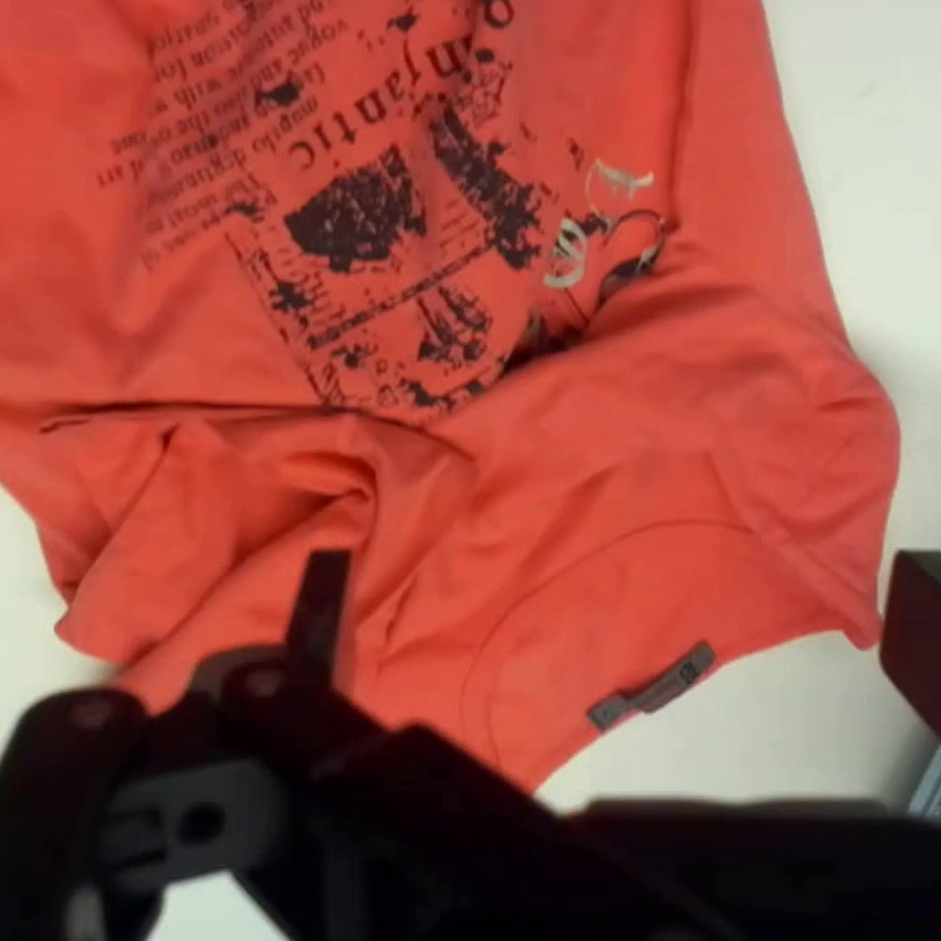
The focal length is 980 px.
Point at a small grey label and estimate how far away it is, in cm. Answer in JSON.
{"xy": [670, 684], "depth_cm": 45.8}
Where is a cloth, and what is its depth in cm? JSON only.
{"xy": [326, 259], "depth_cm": 36.1}
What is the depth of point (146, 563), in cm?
38.9
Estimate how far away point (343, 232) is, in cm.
35.8
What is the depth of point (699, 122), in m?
0.357
